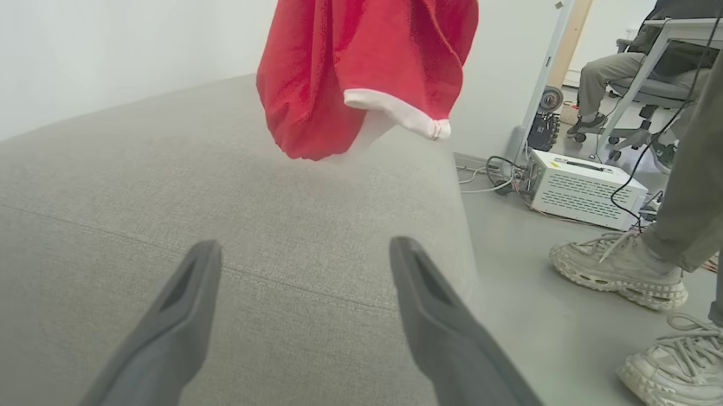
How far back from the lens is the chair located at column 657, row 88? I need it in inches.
Maybe 83.6 inches.
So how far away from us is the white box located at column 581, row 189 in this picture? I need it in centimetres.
Looks like 137.5 centimetres.
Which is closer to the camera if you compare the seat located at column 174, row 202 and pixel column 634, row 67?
It looks like the seat located at column 174, row 202 is nearer.
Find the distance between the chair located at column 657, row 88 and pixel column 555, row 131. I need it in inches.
20.6 inches or so.
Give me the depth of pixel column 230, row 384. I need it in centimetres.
Approximately 31.1 centimetres.
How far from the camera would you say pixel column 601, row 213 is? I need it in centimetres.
138.3 centimetres or so.
